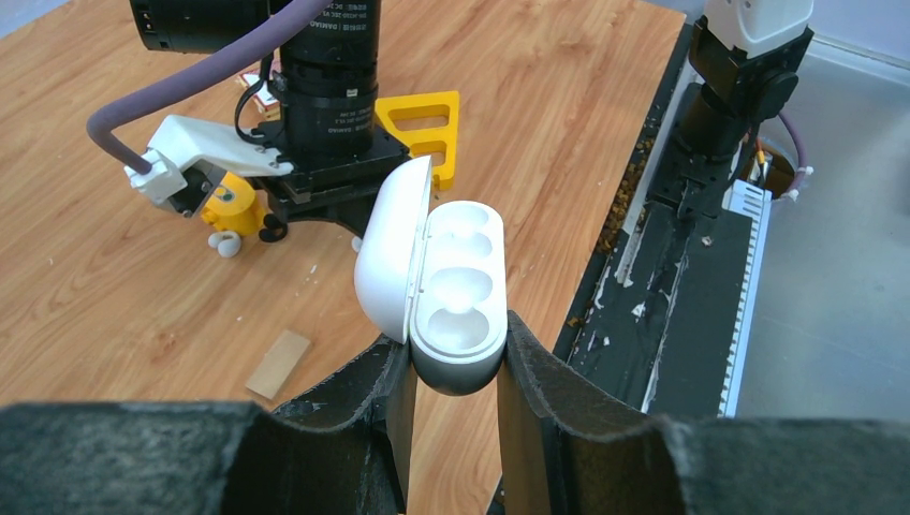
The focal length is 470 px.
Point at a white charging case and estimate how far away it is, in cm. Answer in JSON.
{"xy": [430, 258], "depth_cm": 12.4}
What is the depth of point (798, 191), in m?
0.474
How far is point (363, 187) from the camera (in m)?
0.308
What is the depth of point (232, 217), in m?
0.388
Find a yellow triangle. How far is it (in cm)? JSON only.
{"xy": [406, 112], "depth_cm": 49.3}
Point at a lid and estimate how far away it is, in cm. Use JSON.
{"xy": [393, 236], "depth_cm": 11.0}
